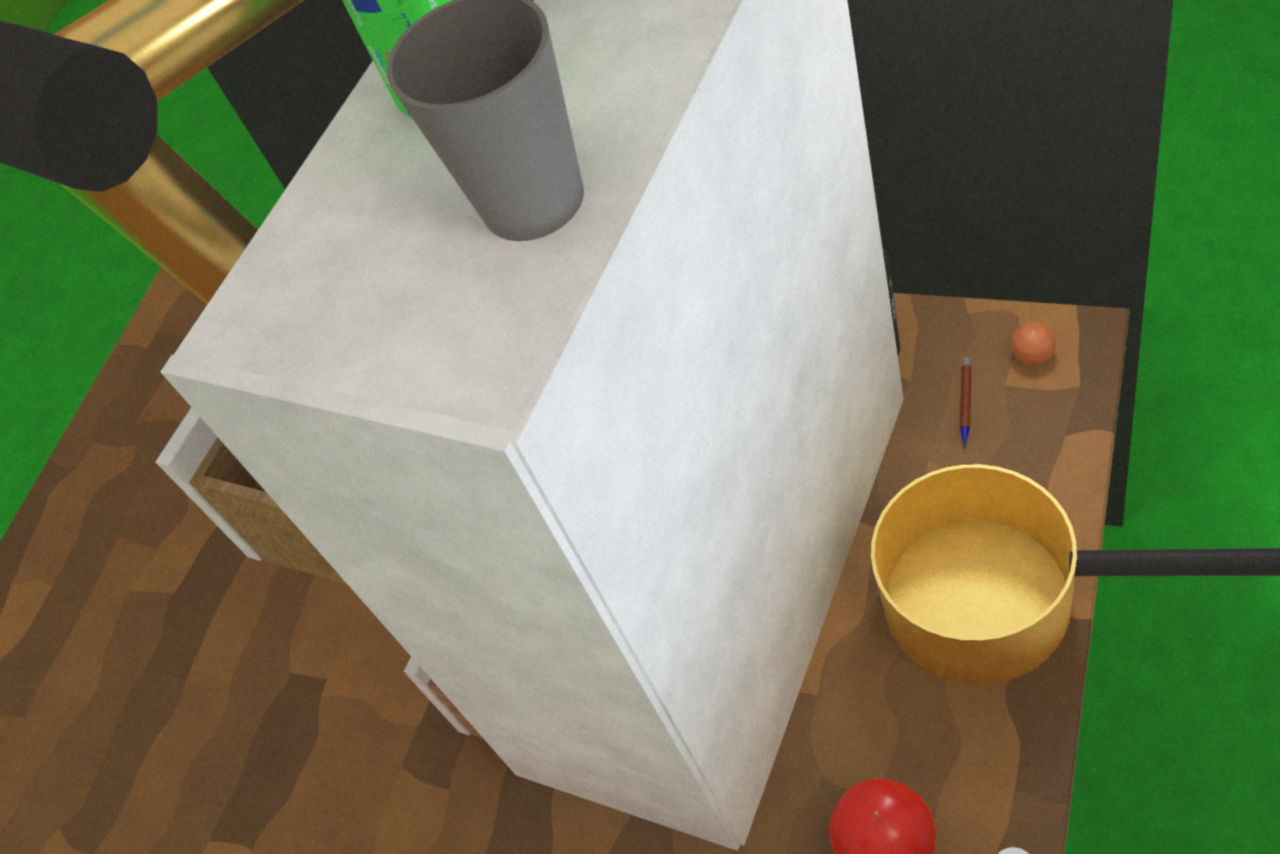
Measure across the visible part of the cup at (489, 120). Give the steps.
Real size: about 7.2 cm
Endpoints: (424, 135), (565, 104)
Size in the image = sqrt((565 - 424)^2 + (135 - 104)^2) = 144 px
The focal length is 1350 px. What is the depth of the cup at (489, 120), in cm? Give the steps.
Depth = focal length * real size / size in the image = 1350 * 7.2 / 144 = 67.5 cm
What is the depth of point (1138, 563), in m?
1.10
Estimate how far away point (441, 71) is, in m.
0.70
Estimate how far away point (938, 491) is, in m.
1.22
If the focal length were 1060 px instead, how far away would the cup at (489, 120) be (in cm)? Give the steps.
Depth = focal length * real size / size in the image = 1060 * 7.2 / 144 = 53.0 cm
